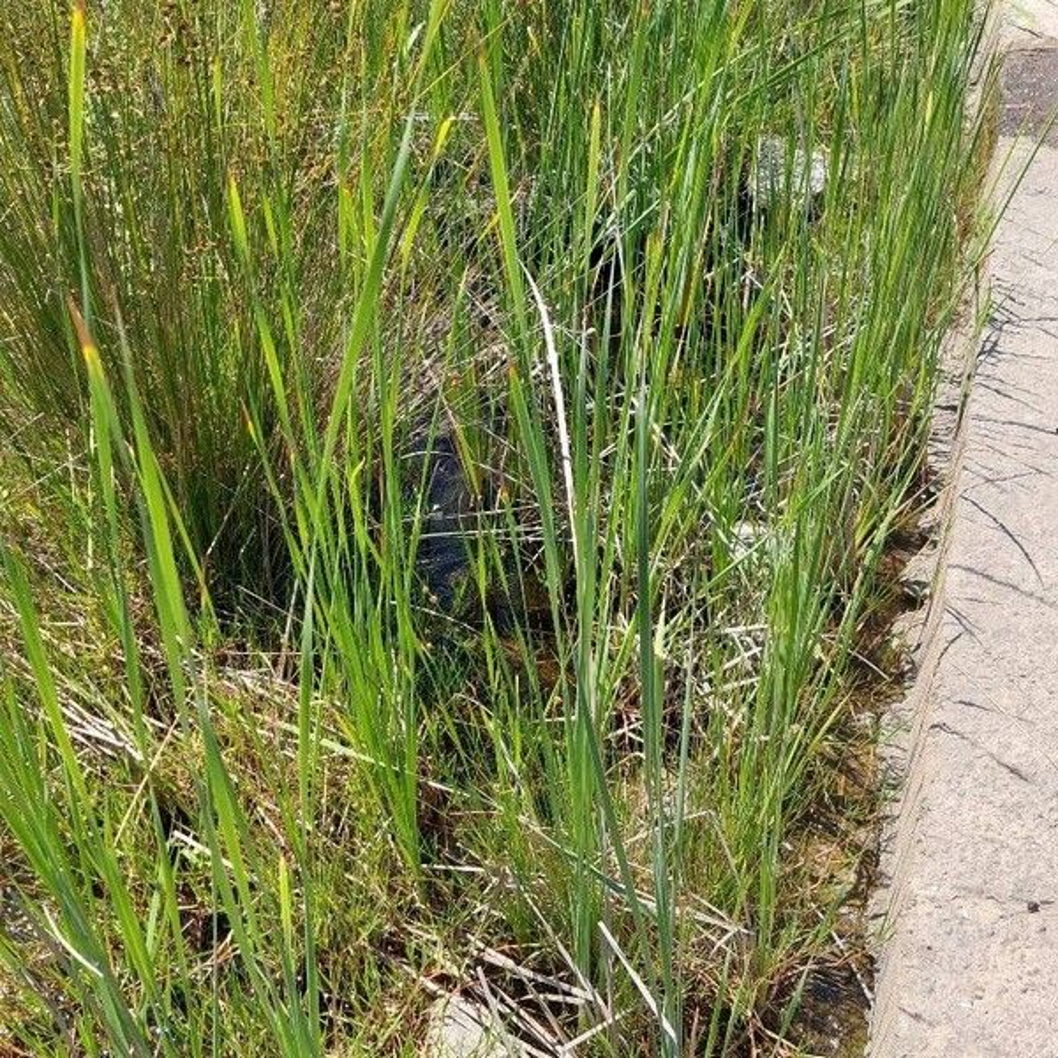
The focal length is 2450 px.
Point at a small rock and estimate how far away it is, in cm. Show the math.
Position in the image: (466, 1032)
Edges: (429, 1021), (521, 1048)
Apparent size = √((521 - 429)² + (1048 - 1021)²) = 96 px
Actual size ≈ 10.0 cm
Depth = focal length × actual size / apparent size = 2450 × 10.0 / 96 = 255.2 cm
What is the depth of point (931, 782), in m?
2.756
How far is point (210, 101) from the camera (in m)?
2.879
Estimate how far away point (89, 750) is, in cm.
275.9
